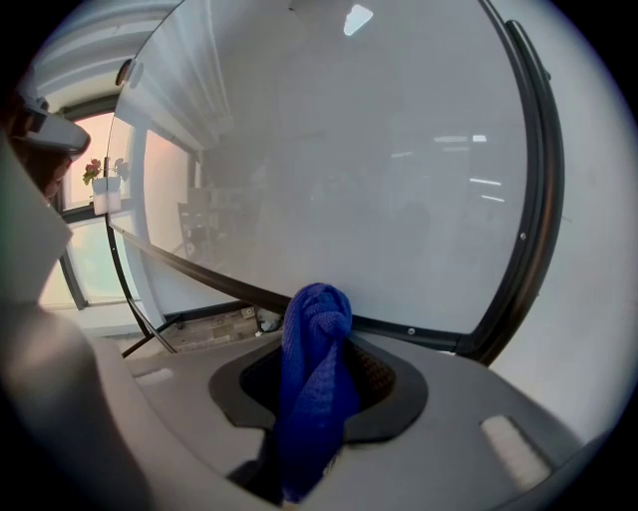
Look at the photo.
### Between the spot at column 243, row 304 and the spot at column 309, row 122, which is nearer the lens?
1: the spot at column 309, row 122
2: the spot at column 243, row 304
1

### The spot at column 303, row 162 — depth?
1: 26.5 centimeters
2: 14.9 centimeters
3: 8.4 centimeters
3

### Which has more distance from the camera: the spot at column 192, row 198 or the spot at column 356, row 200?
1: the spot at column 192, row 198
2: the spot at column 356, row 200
1

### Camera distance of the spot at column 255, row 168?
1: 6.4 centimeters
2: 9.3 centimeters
2

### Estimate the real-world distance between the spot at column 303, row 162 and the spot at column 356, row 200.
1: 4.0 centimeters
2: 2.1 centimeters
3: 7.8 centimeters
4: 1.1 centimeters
1

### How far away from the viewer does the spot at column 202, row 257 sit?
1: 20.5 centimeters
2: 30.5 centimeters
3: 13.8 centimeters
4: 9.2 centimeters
3

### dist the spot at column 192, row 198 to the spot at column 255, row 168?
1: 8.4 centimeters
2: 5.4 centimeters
1

